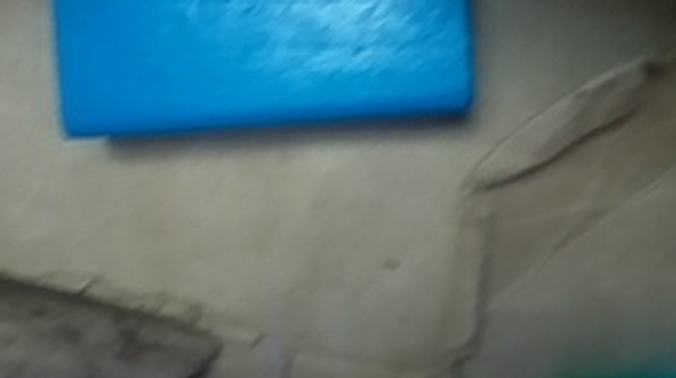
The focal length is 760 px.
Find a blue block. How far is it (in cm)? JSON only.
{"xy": [261, 19], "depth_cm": 11.0}
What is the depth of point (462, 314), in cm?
12.4
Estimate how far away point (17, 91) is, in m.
0.13
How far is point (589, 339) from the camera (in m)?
0.12
